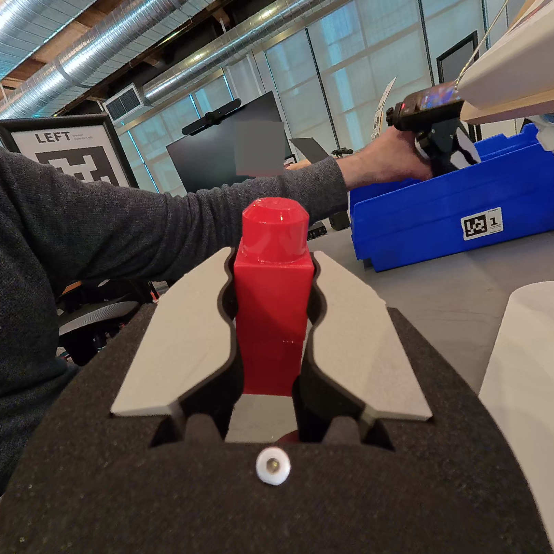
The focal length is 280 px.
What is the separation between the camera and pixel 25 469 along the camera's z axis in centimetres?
5.0

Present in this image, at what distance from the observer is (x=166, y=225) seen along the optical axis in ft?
1.527

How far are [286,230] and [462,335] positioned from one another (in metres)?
0.203

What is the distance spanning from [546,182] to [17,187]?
59.1cm

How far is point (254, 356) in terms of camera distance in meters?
0.128

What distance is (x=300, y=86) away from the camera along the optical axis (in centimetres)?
445.8

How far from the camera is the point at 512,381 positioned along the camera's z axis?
0.569ft

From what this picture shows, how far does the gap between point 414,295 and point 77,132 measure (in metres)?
0.859

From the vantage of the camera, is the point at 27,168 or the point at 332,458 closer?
the point at 332,458

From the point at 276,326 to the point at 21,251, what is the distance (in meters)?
0.360

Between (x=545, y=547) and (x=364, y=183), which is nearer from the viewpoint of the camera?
(x=545, y=547)

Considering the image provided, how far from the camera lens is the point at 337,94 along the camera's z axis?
173.19 inches

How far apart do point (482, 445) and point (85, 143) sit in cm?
92.6

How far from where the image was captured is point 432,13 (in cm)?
380.5

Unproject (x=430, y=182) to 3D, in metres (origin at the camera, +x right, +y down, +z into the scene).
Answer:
(0.175, -0.108, 0.318)

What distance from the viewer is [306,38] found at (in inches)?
164.88

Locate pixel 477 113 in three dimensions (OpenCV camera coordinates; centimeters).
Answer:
(13.4, -10.9, 18.7)

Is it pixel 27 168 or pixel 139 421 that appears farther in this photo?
pixel 27 168

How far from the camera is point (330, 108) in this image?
4.498 m

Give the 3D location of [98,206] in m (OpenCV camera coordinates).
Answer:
(-0.249, -0.098, 0.377)
